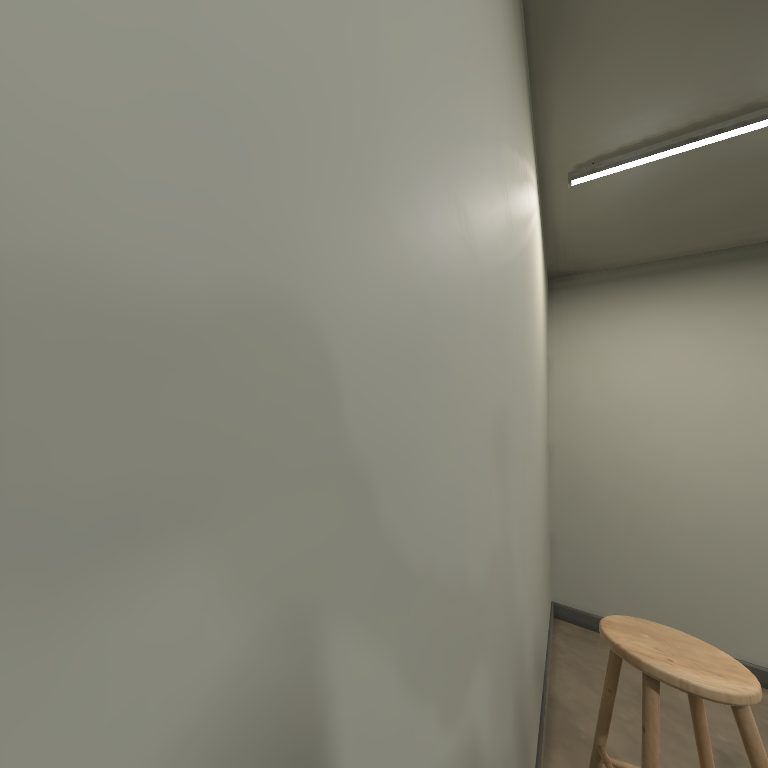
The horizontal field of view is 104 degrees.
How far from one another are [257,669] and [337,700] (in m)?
0.070

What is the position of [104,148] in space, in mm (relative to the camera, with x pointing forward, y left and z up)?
(78, 73, 62)

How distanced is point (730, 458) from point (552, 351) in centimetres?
127.6

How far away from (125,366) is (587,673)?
8.229 ft

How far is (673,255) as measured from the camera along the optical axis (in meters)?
2.293

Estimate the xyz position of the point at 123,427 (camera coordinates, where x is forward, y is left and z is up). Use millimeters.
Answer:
(81, 71, -12)

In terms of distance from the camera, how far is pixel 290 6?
0.441 feet

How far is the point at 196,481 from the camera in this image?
96 millimetres

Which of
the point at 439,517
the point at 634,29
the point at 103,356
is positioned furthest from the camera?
the point at 634,29

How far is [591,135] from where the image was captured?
152.5 centimetres

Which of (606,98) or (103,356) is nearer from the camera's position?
(103,356)

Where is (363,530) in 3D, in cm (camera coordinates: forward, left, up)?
(17.6, 1.2, -8.6)

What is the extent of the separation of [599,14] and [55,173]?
1.912 meters

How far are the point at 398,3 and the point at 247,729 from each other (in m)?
0.438

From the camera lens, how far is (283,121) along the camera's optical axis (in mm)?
130

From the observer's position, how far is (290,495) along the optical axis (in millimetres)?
129

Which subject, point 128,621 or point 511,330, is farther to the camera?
point 511,330

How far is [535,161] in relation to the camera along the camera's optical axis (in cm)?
157.7

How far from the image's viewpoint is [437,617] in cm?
27.3

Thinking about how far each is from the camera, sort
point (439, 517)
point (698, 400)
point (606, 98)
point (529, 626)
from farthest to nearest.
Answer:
1. point (698, 400)
2. point (606, 98)
3. point (529, 626)
4. point (439, 517)

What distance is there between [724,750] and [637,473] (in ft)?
4.328

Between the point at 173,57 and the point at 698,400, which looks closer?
the point at 173,57

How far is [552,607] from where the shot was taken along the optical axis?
2133mm
